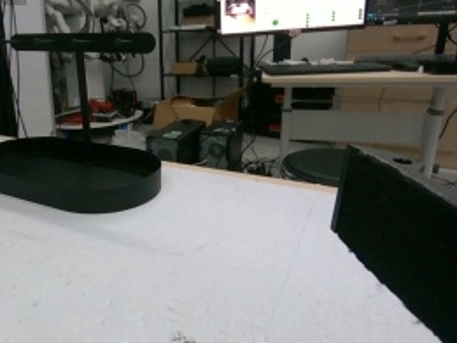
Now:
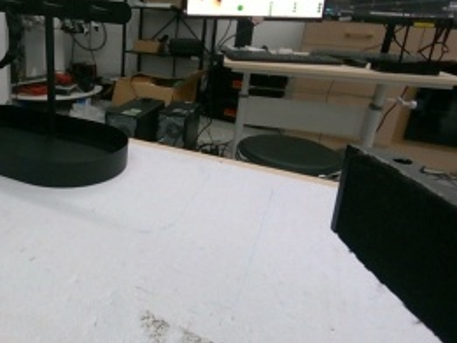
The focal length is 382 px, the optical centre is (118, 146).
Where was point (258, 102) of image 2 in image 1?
[303, 115]
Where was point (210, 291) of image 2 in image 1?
[243, 311]
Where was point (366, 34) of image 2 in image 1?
[418, 35]
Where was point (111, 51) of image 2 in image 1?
[149, 76]
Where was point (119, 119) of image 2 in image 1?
[160, 143]
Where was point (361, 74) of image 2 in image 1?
[411, 78]
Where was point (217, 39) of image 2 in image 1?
[256, 55]
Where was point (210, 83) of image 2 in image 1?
[251, 99]
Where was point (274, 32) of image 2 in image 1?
[314, 43]
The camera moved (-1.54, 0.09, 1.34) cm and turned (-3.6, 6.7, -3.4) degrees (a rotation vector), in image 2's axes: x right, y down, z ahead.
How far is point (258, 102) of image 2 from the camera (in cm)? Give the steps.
Same point in image 1: (303, 115)
Lens distortion: small
Corrected for the turn = (303, 115) rotated by (3.6, -6.7, 3.4) degrees = (254, 102)
Parallax in x = 254 − 258 = -4 px, too small to triangulate
Depth ≈ 181.7 cm
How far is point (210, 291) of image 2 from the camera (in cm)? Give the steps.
Same point in image 1: (243, 311)
Lens distortion: small
Corrected for the turn = (243, 311) rotated by (3.6, -6.7, 3.4) degrees = (184, 284)
Parallax in x = 184 − 210 = -26 px
Pixels from centre = 184 − 118 = 66 px
Depth = (focal length × move right − pixels from centre × move ahead) ÷ parallax = (382 × (-1.54) − 66 × 1.34) ÷ (-26) = (-588.28 − 88.44) ÷ (-26) = -676.72 ÷ (-26) = 26.0 cm
